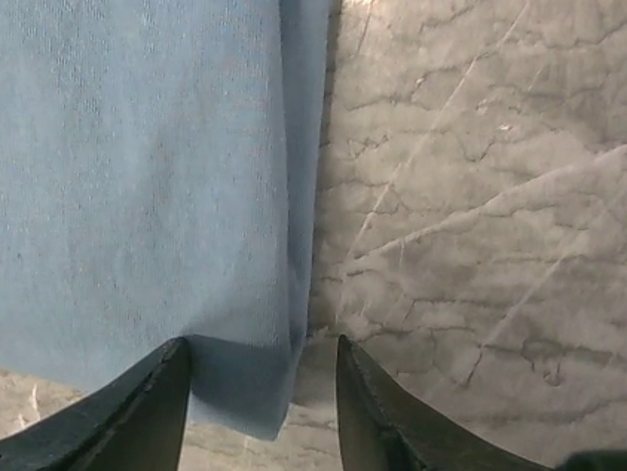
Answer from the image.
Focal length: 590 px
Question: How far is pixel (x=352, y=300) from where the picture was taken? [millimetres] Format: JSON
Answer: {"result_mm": 151}

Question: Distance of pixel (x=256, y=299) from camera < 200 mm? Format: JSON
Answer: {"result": true}

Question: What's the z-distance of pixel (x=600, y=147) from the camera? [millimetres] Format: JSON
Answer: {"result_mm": 127}

